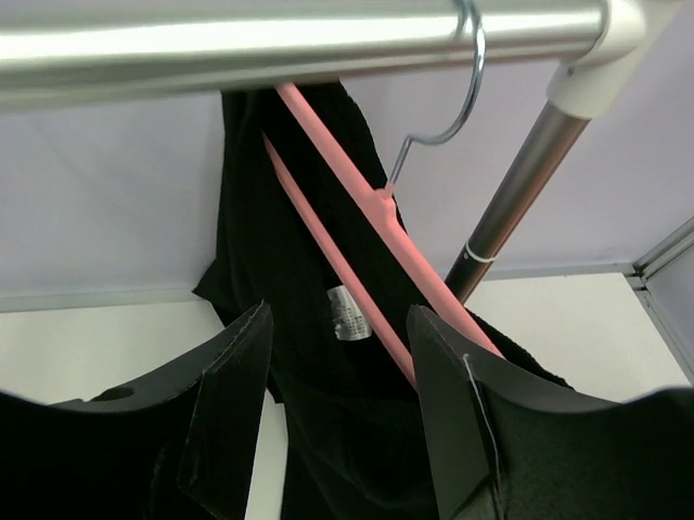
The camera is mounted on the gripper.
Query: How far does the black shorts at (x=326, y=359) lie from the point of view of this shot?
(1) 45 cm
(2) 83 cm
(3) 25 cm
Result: (3) 25 cm
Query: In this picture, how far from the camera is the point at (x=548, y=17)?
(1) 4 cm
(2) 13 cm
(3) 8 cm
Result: (2) 13 cm
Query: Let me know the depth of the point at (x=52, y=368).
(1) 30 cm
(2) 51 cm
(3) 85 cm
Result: (2) 51 cm
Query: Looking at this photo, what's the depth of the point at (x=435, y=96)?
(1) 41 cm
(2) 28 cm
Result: (1) 41 cm
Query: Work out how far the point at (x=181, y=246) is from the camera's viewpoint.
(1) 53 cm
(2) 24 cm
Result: (1) 53 cm
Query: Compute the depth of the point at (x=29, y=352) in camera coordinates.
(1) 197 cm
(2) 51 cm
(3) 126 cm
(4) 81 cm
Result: (2) 51 cm
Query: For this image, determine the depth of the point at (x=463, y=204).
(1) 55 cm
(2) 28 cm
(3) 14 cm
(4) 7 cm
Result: (1) 55 cm
